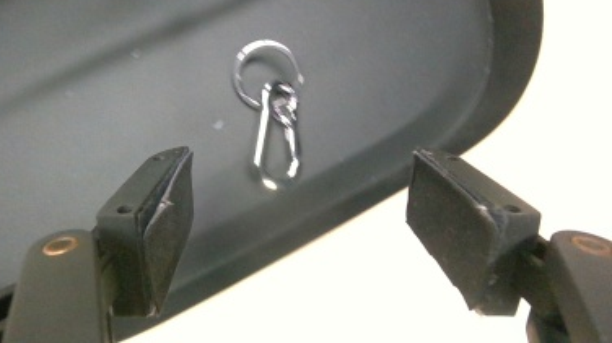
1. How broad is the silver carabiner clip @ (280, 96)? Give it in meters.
Probably around 0.018 m.
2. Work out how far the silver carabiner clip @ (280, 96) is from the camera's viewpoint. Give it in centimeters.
Depth: 16.7 cm.
